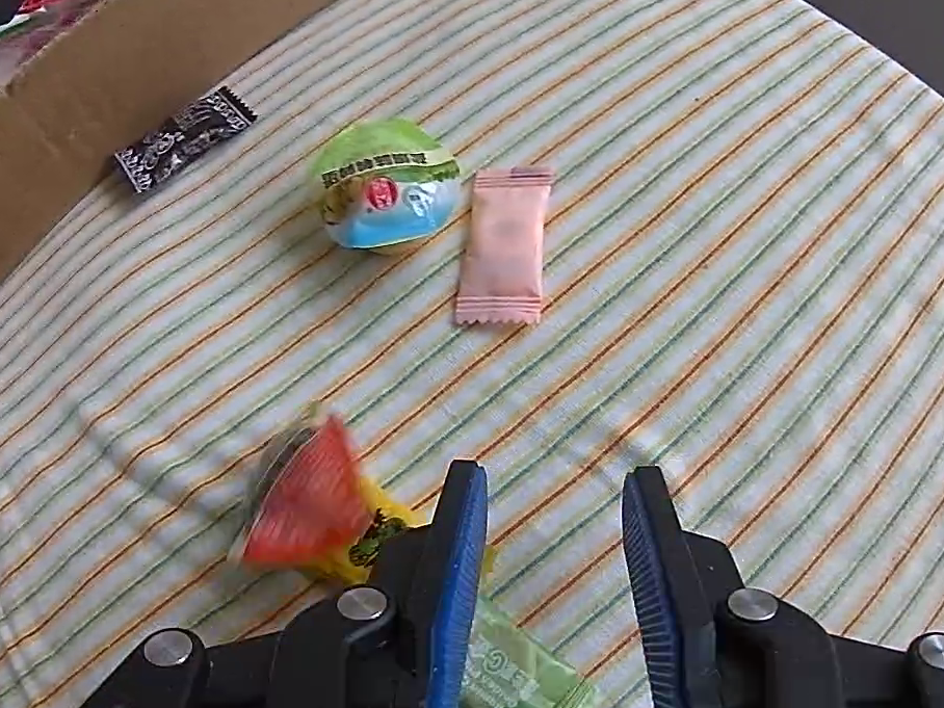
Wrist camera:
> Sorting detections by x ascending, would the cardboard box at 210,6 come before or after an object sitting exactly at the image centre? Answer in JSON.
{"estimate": "before"}
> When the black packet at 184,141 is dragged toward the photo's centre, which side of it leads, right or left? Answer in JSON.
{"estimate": "right"}
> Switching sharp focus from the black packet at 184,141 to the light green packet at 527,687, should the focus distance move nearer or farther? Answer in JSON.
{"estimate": "nearer"}
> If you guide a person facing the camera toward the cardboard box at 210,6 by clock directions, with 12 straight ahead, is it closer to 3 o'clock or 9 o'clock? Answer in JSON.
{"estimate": "3 o'clock"}
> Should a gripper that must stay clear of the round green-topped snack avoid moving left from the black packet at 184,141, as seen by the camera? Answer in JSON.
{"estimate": "no"}
